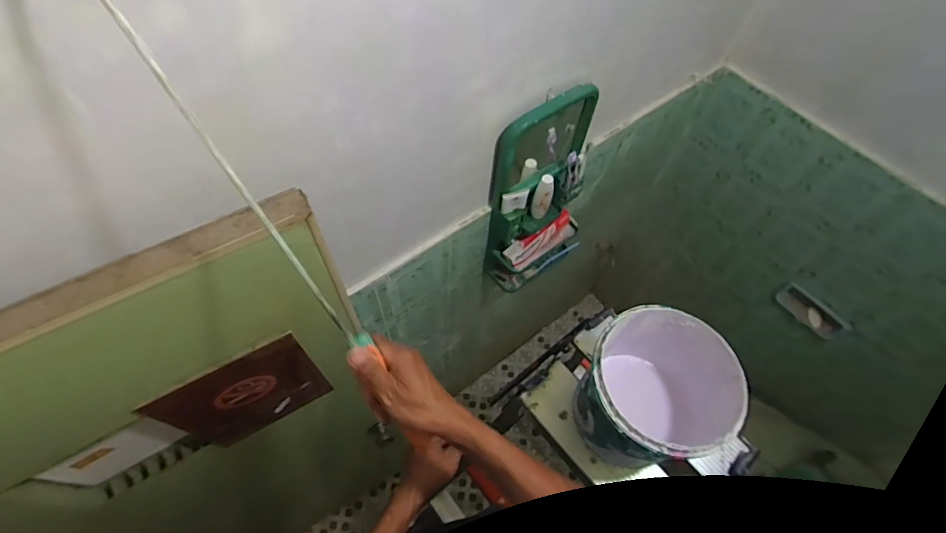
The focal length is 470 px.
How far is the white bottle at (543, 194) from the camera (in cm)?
109.9
